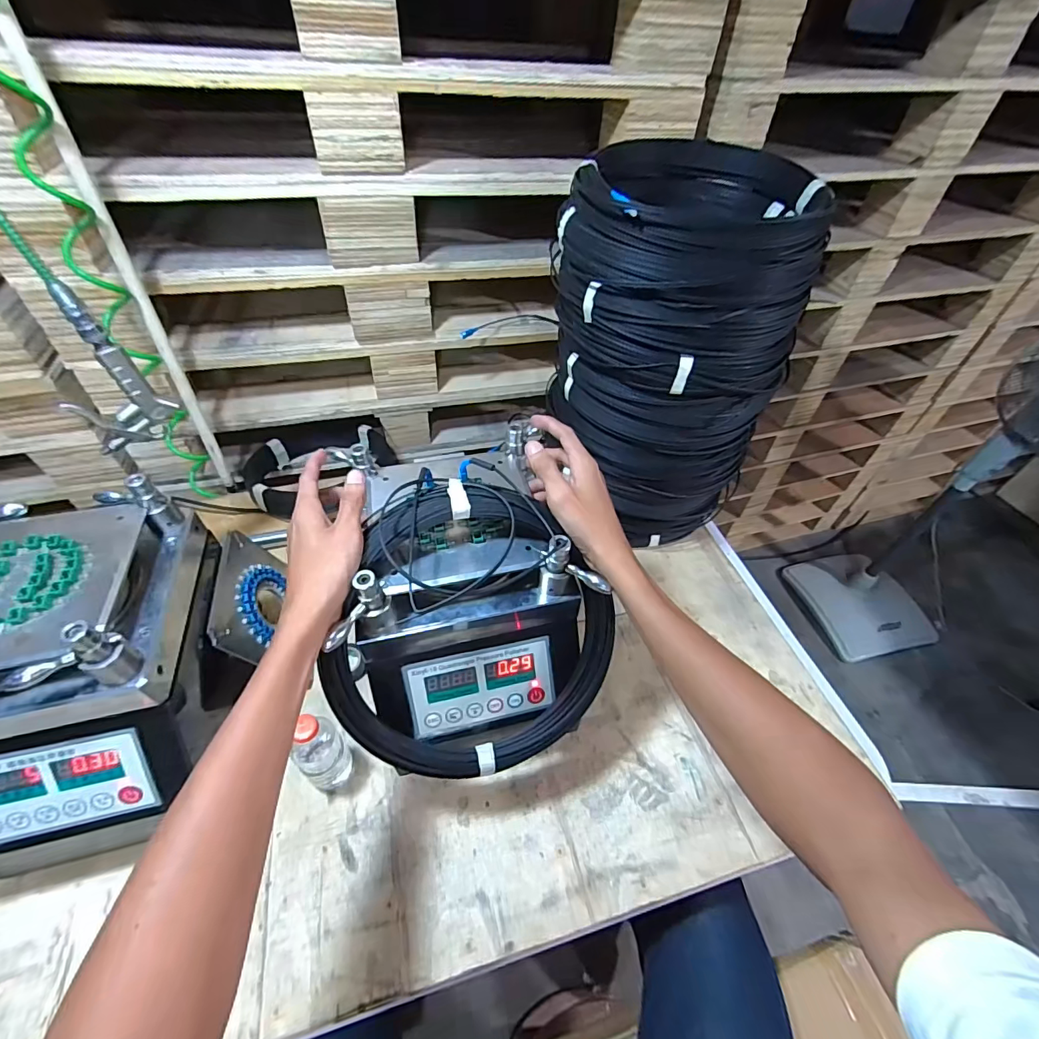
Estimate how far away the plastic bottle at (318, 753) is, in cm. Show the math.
Endpoints: (322, 717), (322, 792)
Actual span ≈ 8.4 cm
Span in pixels = 792 - 717 = 75 px
Focal length ≈ 470 px
Distance from the camera = focal length · actual span / span in pixels = 470 · 8.4 / 75 = 52.6 cm
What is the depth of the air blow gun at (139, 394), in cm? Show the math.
Endpoints: (47, 284), (175, 424)
Actual span ≈ 20.2 cm
Span in pixels = √((175 - 47)² + (424 - 284)²) = 190 px
Distance from the camera = focal length · actual span / span in pixels = 470 · 20.2 / 190 = 50.0 cm
